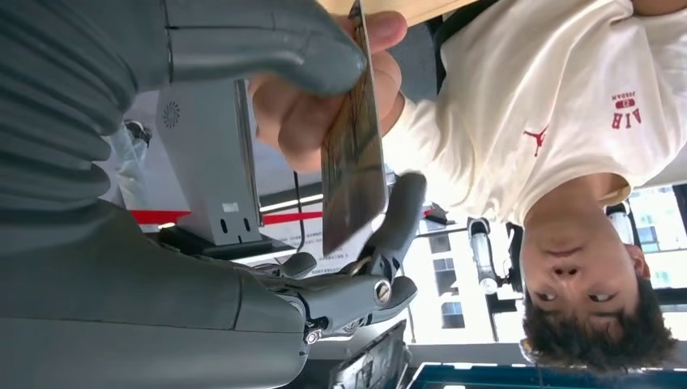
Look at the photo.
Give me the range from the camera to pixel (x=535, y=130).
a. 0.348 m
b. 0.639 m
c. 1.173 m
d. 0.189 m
b
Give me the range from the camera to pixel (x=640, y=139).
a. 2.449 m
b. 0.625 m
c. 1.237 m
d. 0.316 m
b
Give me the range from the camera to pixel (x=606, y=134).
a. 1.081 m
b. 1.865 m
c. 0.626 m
c
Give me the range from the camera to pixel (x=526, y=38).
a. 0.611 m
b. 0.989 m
a
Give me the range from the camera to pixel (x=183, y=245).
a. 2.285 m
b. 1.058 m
b
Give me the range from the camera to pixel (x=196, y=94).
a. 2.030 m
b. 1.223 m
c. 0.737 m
b
